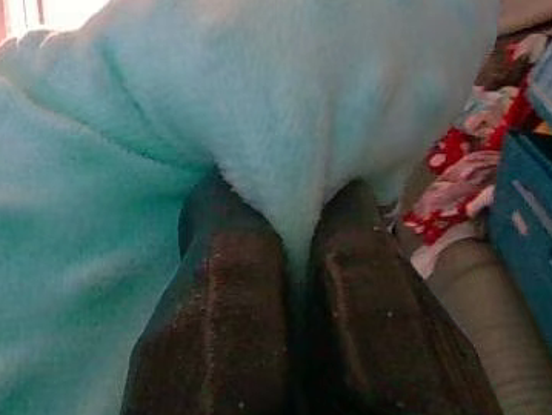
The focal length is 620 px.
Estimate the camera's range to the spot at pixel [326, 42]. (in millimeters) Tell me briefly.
It's roughly 91mm from the lens.
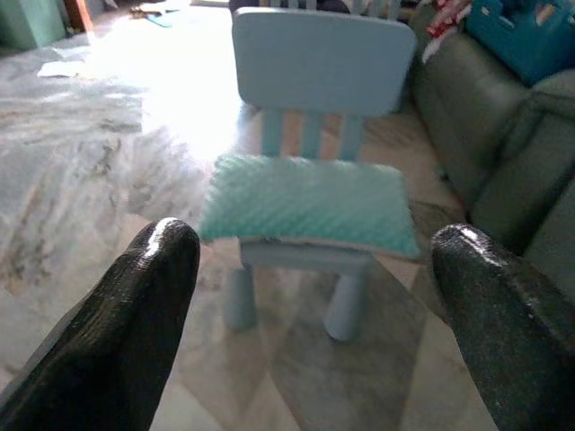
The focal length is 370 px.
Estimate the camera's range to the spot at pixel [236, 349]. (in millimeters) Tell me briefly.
It's roughly 895mm from the lens.
